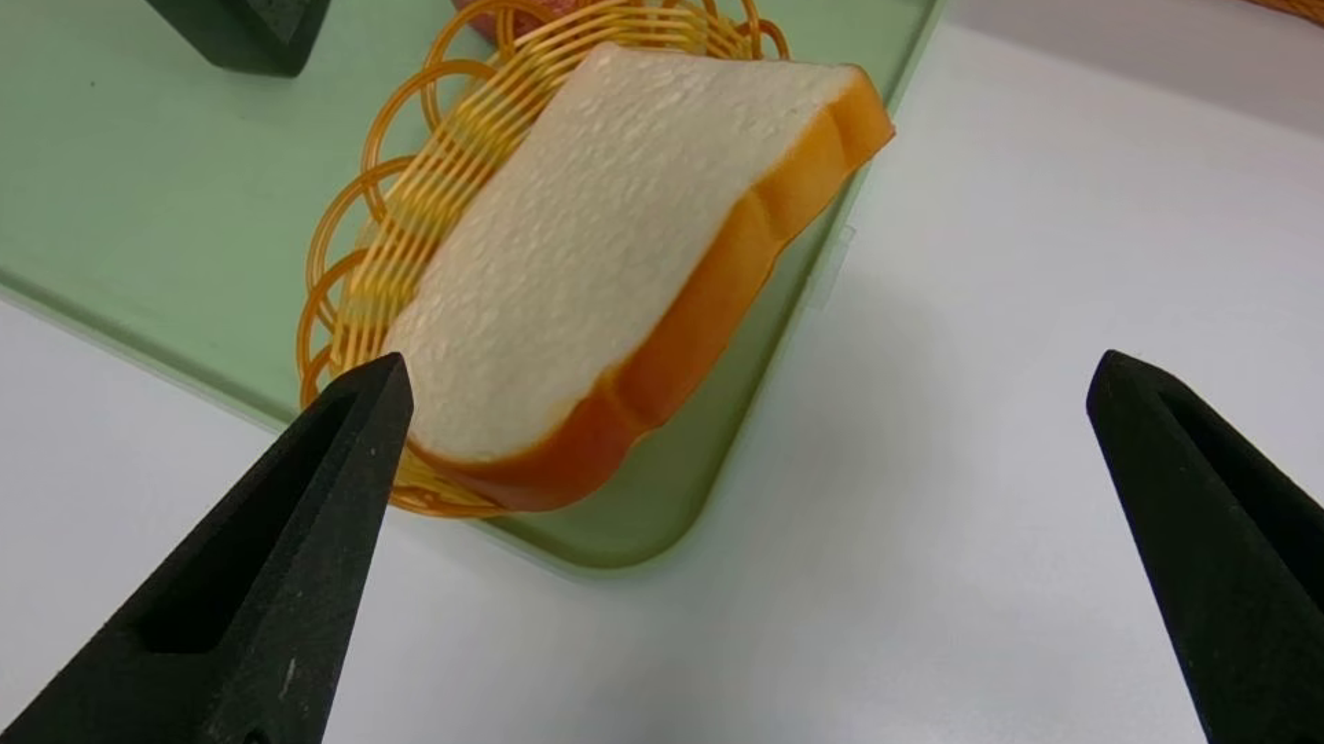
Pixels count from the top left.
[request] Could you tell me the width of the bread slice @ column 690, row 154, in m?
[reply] About 0.129 meters.
